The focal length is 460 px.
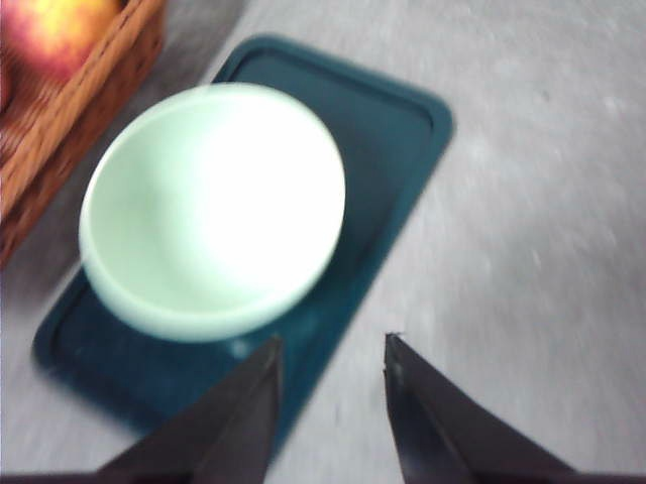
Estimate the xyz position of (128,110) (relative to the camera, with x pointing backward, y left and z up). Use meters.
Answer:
(-0.324, 0.143, 0.092)

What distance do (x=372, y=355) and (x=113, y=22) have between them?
0.244m

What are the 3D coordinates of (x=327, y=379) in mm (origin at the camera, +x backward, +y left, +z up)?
(-254, 2, -77)

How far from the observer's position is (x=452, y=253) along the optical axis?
0.884 ft

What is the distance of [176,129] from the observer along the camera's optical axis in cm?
25.3

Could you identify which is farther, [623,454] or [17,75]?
[17,75]

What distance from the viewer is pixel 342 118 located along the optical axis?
30.2 cm

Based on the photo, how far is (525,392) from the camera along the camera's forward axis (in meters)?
0.242

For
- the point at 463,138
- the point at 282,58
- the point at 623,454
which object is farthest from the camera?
the point at 282,58

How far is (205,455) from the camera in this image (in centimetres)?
7.1

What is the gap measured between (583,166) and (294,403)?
220mm

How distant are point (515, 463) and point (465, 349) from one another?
0.191 metres

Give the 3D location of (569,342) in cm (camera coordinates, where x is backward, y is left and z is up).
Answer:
(-24.8, -12.8, -5.5)

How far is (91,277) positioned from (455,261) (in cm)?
22.1

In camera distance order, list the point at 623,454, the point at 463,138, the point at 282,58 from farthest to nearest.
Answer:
the point at 282,58, the point at 463,138, the point at 623,454

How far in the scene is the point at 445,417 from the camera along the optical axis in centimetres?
8.2

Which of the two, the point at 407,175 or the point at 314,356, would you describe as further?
the point at 407,175

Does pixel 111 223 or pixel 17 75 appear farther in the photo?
pixel 17 75

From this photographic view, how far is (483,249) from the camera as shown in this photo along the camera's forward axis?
0.880 ft

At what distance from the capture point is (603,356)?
0.244m

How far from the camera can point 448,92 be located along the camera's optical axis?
30.4 centimetres

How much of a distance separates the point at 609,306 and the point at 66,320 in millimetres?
312

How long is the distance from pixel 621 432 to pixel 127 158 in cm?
29.2
